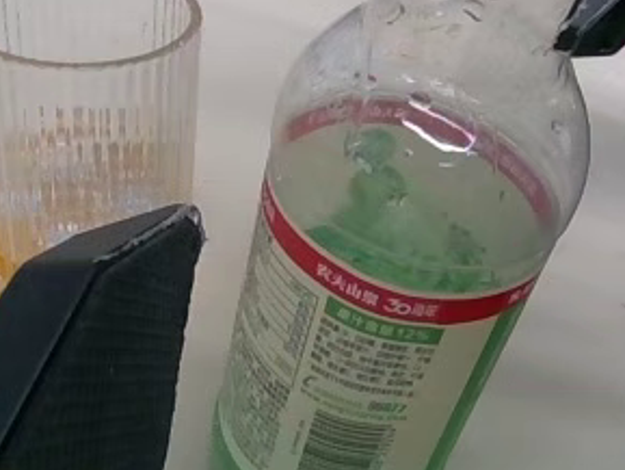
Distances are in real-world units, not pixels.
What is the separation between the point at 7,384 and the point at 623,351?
264 mm

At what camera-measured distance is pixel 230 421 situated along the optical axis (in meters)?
0.214

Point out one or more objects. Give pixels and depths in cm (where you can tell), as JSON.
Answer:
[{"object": "glass", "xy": [68, 111]}, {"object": "bottle", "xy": [390, 336], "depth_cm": 16.8}]

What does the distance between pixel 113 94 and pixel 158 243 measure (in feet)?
0.483

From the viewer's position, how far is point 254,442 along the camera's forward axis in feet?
0.676

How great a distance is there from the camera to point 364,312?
6.53 inches

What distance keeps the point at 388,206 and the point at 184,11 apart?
5.06 inches

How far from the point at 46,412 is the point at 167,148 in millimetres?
192

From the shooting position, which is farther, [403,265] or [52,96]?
[52,96]

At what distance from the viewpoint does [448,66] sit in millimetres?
145

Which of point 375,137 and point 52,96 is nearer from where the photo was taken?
point 375,137

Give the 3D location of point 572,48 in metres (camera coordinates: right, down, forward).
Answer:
(0.042, -0.031, 0.136)

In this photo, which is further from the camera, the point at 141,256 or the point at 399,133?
the point at 399,133

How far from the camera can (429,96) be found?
14.9 cm

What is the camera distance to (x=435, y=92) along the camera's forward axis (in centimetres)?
14.8

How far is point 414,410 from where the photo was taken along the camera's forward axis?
0.604 feet

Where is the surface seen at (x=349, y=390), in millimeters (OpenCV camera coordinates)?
(8, 31, 180)

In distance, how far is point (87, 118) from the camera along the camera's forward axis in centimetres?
22.9
